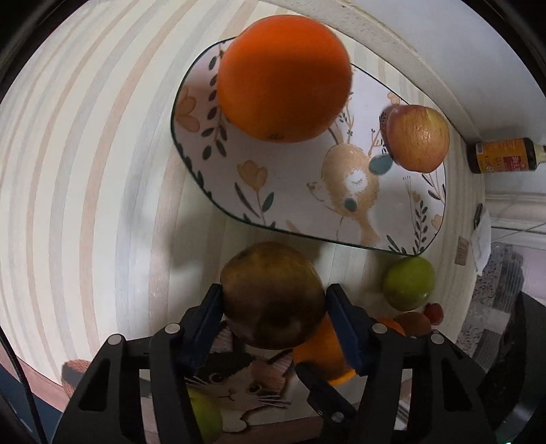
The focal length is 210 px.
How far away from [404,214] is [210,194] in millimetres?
184

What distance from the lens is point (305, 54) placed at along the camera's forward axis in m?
0.067

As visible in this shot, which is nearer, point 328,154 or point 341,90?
point 341,90

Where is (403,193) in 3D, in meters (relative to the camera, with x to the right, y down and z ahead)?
(0.132, -0.039, 0.183)

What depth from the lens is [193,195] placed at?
0.131m

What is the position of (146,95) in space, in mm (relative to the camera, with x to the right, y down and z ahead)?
(-97, -103, 110)

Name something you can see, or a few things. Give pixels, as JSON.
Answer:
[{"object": "striped mat", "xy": [85, 171]}]

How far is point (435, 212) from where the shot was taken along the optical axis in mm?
186

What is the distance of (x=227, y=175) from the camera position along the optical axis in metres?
0.124

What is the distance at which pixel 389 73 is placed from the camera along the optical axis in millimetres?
182

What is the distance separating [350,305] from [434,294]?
0.262 m

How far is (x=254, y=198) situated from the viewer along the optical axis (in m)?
0.129

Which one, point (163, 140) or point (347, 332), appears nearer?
point (347, 332)

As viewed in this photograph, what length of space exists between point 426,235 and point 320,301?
0.518ft

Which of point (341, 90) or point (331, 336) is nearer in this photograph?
point (341, 90)

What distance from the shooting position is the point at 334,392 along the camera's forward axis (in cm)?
9.4

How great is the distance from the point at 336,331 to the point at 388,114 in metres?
0.184

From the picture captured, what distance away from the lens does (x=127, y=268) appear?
120 millimetres
